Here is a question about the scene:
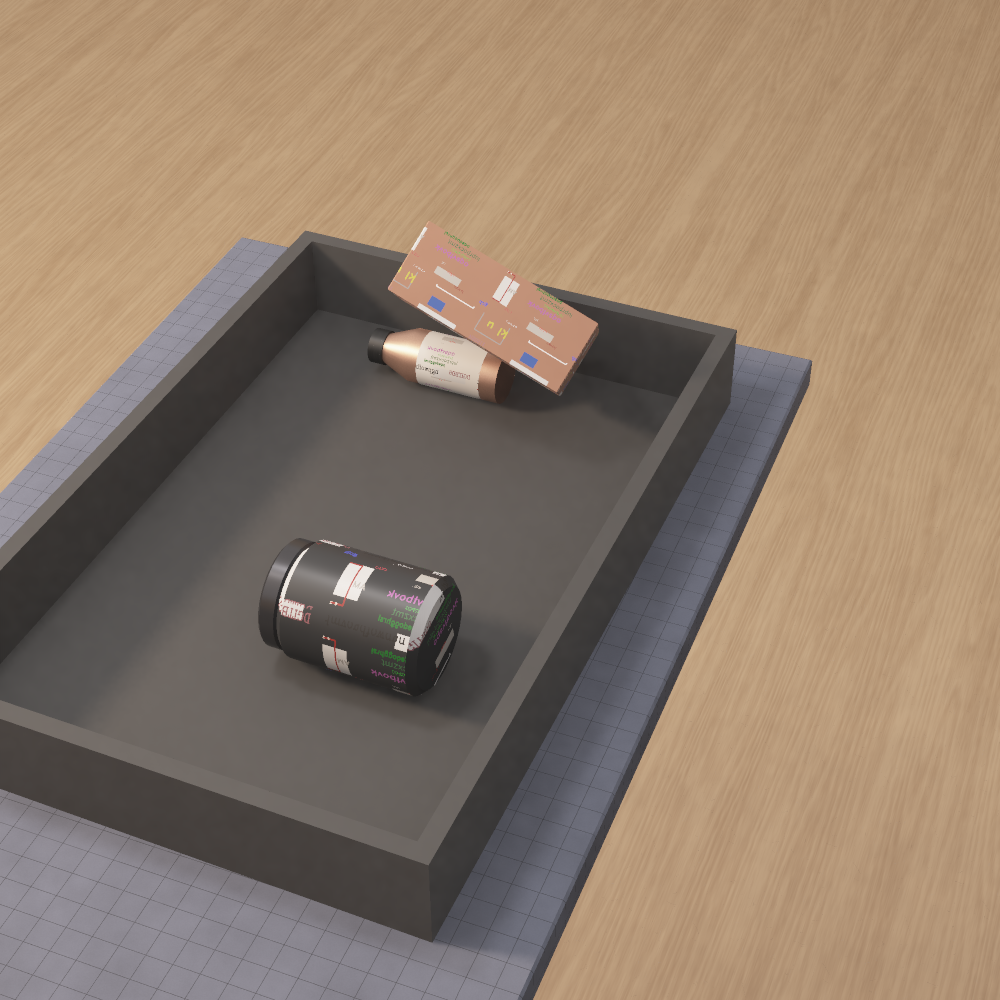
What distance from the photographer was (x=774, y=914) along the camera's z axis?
2257 millimetres

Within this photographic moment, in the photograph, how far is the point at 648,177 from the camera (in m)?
3.629

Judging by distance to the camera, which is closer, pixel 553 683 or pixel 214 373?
pixel 553 683

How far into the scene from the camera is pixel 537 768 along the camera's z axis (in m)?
1.238

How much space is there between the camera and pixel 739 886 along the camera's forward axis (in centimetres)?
229.0

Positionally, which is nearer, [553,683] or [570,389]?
[553,683]

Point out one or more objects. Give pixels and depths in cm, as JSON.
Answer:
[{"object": "bottle", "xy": [442, 363], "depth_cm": 153.0}]

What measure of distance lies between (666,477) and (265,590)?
1.080ft

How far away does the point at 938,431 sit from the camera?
117.95 inches

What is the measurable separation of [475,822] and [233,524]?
385 millimetres

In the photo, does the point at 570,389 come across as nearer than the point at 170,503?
No

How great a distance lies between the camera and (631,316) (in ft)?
4.987

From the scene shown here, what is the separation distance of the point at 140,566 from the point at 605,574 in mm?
361

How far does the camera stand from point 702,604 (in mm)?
1367

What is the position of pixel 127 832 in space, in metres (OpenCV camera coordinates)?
(-0.243, 0.217, 1.195)

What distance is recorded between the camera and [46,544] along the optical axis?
133.1cm

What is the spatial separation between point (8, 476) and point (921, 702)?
1.458 metres

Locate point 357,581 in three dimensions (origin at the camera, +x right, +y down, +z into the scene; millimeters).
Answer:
(-97, 56, 1251)
